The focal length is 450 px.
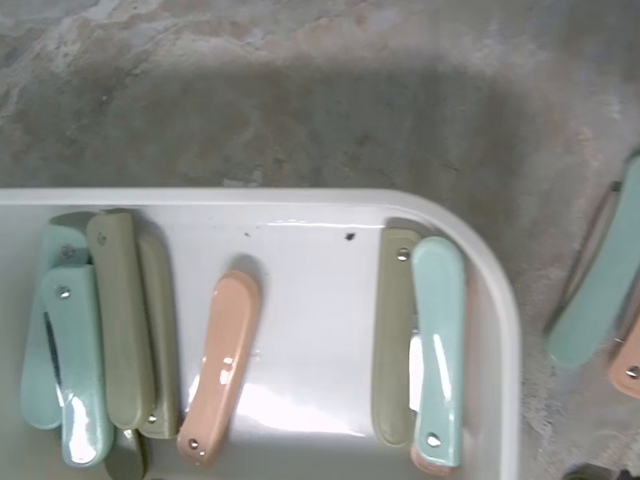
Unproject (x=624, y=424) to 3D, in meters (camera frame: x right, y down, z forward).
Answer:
(0.146, 0.083, 0.198)

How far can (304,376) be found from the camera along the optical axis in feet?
0.754

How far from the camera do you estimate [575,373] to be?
0.201m

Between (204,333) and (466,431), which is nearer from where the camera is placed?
(466,431)

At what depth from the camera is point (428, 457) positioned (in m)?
0.198

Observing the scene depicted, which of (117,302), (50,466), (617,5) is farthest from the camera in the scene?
(50,466)

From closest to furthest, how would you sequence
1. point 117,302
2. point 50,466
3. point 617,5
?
1. point 617,5
2. point 117,302
3. point 50,466

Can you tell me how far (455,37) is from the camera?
0.635ft

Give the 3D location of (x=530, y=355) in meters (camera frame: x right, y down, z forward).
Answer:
(0.101, 0.051, 0.204)

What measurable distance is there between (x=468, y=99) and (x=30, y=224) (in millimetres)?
208

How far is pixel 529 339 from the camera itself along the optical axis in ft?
0.665

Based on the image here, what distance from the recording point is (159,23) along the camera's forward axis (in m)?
0.224

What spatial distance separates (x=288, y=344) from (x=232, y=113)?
107 mm

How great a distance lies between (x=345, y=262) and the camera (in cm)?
21.6

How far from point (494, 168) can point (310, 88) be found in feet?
0.298

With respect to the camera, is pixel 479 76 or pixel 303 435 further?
pixel 303 435

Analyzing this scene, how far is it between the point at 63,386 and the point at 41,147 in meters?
0.110

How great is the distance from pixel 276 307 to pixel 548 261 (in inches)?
5.17

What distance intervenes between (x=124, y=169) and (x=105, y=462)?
0.465 feet

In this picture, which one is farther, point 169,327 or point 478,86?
point 169,327

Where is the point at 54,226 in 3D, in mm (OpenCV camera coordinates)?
(-121, -6, 232)

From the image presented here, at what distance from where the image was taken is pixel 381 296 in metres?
0.204

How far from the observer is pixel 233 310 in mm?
222
